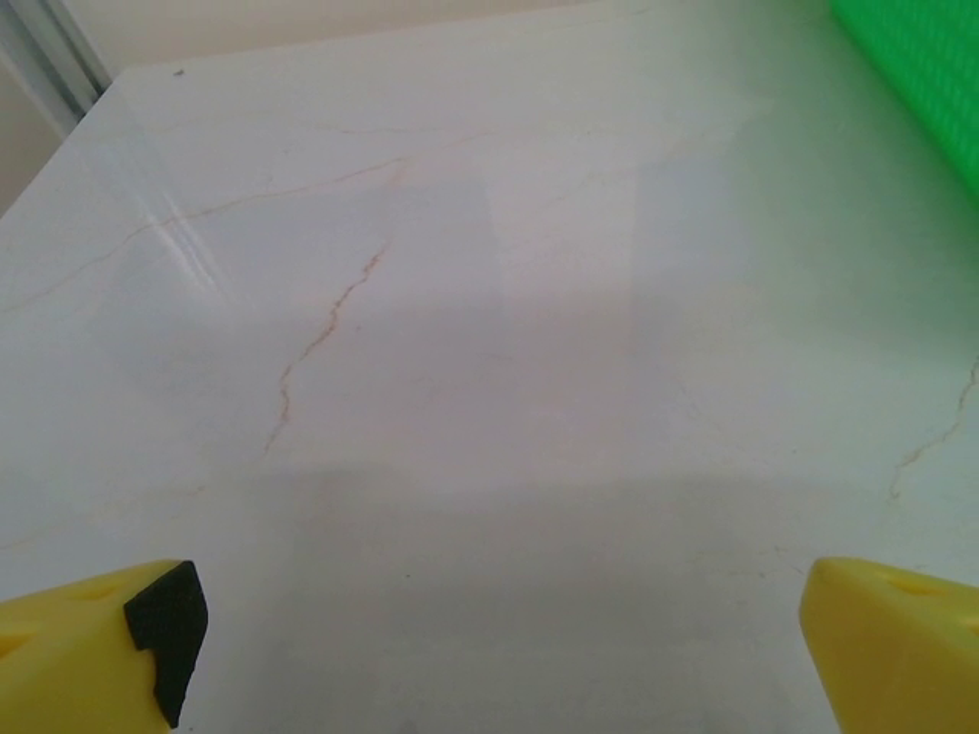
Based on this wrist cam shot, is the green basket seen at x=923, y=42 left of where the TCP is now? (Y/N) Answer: N
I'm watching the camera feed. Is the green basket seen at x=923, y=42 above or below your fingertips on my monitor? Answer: Above.
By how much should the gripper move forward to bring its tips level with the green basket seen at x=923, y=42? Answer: 7.4 in forward.
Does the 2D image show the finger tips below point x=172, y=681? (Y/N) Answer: N.
